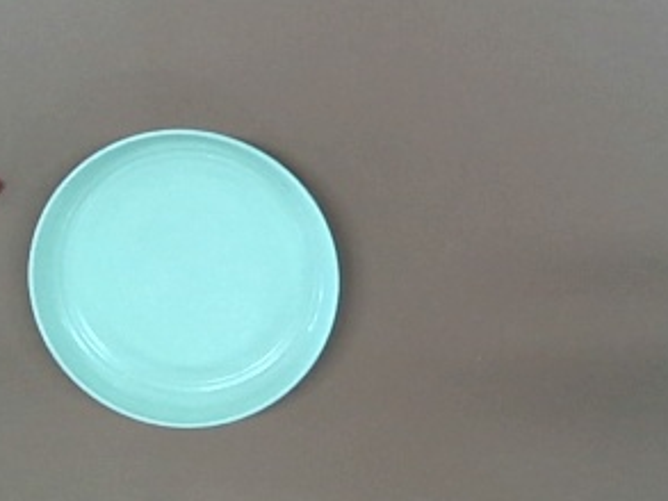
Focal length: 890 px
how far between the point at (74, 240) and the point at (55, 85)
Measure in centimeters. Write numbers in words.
ten centimetres

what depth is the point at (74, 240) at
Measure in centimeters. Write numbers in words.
fifty-seven centimetres

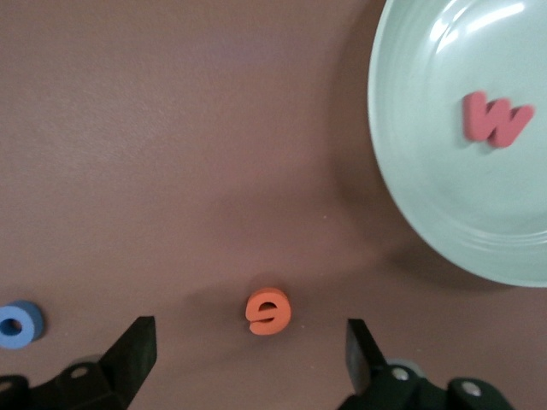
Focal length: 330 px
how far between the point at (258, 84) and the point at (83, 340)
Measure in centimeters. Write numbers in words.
eighteen centimetres

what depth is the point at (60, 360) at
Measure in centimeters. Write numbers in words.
nineteen centimetres

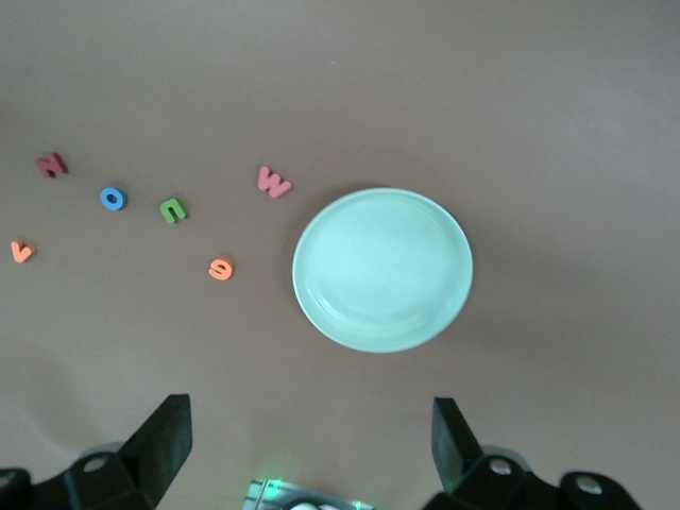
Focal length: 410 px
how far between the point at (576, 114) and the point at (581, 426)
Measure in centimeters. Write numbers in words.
forty-one centimetres

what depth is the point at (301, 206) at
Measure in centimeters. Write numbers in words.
forty-six centimetres

